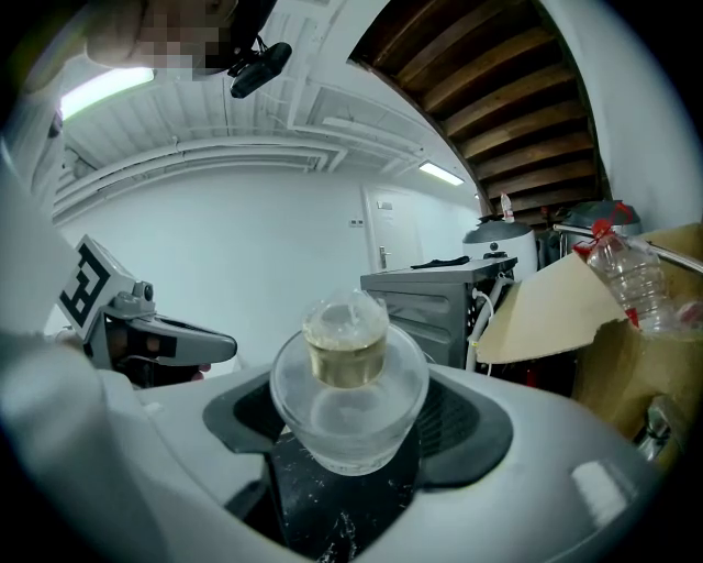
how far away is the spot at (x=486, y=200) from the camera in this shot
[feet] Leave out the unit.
4.8
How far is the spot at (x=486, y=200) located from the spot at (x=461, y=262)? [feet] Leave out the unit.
4.5
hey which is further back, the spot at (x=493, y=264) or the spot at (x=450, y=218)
spot at (x=450, y=218)
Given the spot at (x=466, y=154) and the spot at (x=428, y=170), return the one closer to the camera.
spot at (x=466, y=154)
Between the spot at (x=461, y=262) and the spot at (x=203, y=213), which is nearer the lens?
spot at (x=461, y=262)
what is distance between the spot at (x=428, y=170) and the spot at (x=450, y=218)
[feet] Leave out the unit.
5.2
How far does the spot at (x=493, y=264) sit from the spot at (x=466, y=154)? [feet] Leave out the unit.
4.8
